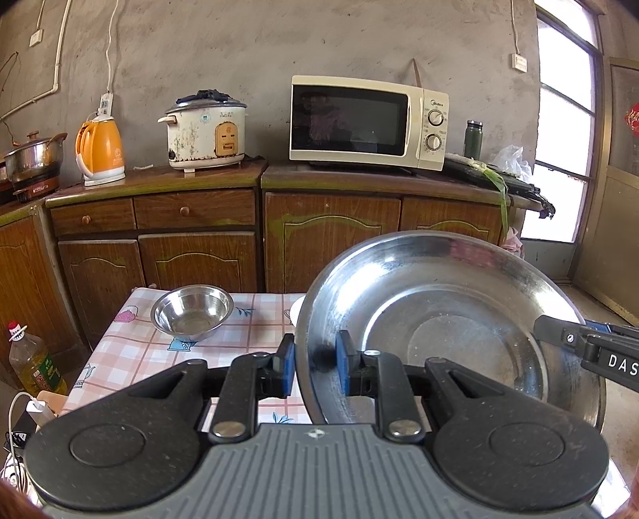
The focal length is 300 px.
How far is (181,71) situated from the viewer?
94.6 centimetres

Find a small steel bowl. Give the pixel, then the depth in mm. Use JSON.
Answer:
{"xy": [191, 313], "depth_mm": 580}

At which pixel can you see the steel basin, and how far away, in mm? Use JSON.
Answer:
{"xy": [451, 319], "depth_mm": 193}

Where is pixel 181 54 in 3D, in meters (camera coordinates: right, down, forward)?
(-0.579, -0.919, 0.907)

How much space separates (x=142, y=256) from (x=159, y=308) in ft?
1.160

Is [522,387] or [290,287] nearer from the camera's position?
[522,387]

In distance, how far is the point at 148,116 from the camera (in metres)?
1.012

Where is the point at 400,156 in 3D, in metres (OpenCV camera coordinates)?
(0.237, -0.336, 0.795)

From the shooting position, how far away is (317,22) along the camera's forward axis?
35.64 inches

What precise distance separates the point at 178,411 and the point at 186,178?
31.31 inches

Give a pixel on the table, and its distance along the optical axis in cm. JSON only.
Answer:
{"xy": [127, 351], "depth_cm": 47.2}

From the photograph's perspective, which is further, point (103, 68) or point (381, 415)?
point (103, 68)

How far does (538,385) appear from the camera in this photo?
15.0 centimetres

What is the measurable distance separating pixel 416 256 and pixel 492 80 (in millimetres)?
1441

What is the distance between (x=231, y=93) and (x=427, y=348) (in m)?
1.222

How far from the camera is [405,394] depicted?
74mm

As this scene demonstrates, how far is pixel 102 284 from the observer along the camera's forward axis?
81.3 cm

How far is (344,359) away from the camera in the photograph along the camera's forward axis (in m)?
0.113

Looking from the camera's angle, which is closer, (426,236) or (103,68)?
(426,236)

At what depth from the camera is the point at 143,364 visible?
456 millimetres
